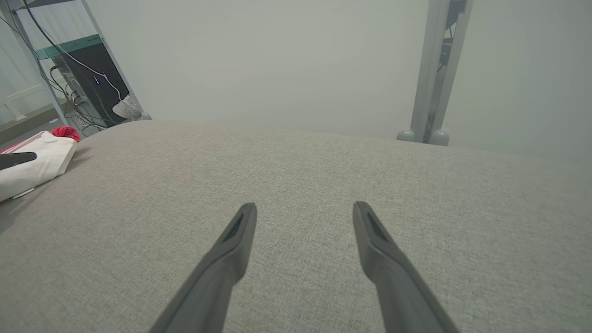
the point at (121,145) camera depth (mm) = 404
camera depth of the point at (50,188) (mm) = 311
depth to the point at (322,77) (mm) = 594
